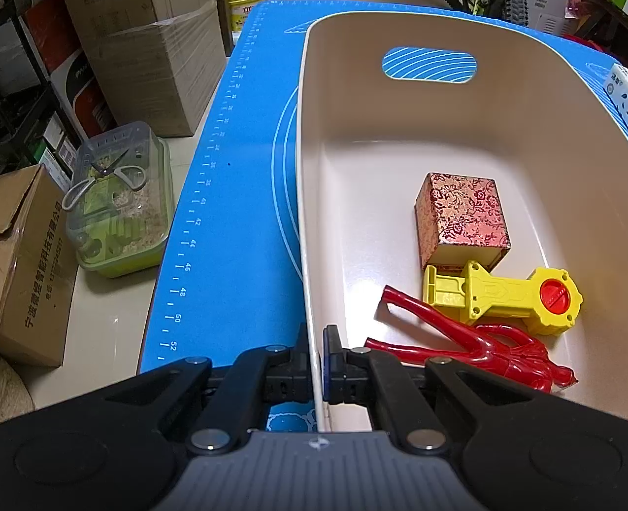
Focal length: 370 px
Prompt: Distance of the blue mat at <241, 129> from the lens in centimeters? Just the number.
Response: 32.4

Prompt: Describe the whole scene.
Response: A black gripper is at the bottom of the view, with its jaws on either side of the wall of a white bin. The bin holds a patterned box, a yellow plastic object and a glossy red figure, and it sits on a blue mat with white markings. Cardboard boxes and a clear container with scissors on top are off to the left.

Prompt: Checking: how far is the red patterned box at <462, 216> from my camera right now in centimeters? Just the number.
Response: 22.8

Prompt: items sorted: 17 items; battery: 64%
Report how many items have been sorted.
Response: 17 items have been sorted.

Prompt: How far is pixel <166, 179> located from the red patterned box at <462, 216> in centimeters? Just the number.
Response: 71.6

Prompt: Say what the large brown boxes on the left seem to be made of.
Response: They seem to be made of cardboard.

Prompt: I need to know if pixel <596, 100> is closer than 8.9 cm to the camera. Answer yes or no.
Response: No

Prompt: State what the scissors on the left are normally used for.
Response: Cutting things like paper

